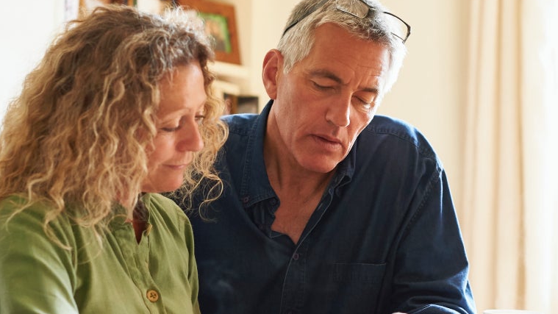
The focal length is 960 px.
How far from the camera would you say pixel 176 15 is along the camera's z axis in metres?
1.51

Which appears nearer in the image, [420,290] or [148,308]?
[148,308]

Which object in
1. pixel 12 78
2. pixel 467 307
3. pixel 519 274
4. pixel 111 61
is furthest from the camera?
pixel 519 274

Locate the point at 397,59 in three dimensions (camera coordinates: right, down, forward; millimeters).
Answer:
(225, -186, 1830)

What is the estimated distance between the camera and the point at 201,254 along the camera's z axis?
5.95 ft

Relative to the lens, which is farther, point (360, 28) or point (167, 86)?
point (360, 28)

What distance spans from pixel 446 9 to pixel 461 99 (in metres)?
0.36

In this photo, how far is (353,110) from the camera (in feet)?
5.83

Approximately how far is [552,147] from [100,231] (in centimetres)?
249

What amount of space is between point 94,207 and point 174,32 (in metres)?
0.28

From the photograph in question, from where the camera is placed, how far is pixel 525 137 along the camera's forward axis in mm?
3515

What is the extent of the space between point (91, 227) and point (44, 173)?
95 mm

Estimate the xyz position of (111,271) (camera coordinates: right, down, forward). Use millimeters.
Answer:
(-232, 159, 1347)

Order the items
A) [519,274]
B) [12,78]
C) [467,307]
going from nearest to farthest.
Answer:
1. [467,307]
2. [12,78]
3. [519,274]

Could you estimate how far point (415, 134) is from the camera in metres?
1.97

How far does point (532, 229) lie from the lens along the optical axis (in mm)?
3469

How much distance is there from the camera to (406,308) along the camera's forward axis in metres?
1.72

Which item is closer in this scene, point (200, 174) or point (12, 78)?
point (200, 174)

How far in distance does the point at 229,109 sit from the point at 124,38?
2.62 metres

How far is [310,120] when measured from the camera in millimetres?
1795

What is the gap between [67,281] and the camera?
120cm

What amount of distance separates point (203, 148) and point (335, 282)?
1.24 ft

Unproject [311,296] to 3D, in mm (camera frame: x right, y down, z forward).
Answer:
(61, 263, 1806)
